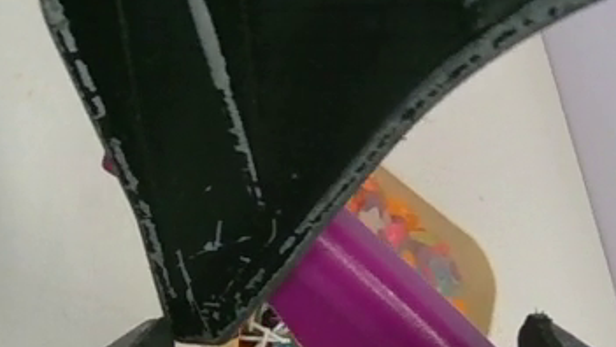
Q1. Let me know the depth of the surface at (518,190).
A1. The depth is 694 millimetres.

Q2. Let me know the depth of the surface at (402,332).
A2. The depth is 144 millimetres.

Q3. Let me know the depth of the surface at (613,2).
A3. The depth is 777 millimetres.

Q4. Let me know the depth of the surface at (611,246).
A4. The depth is 740 millimetres.

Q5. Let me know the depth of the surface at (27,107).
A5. The depth is 437 millimetres.

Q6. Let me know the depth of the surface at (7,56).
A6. The depth is 443 millimetres.

